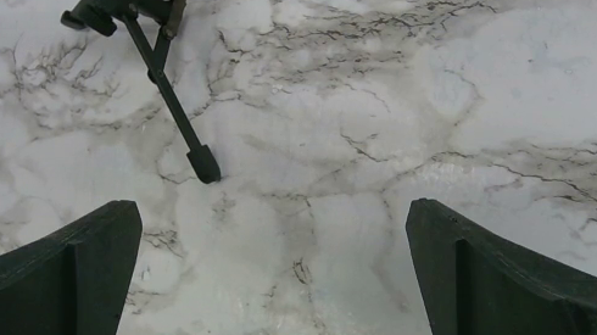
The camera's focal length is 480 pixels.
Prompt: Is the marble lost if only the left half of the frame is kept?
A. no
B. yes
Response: B.

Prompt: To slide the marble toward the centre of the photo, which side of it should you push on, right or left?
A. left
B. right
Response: B.

